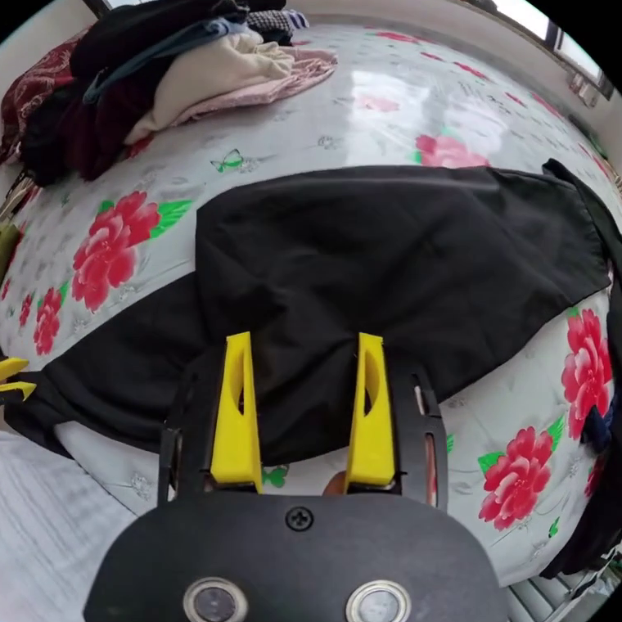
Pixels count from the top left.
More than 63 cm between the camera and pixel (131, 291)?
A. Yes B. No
B. No
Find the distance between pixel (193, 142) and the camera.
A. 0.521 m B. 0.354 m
B. 0.354 m
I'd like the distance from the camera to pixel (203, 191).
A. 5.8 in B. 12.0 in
B. 12.0 in
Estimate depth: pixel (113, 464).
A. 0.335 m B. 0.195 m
B. 0.195 m
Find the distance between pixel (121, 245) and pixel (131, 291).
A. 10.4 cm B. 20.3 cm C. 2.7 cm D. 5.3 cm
A. 10.4 cm
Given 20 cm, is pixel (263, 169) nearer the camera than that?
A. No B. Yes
A. No
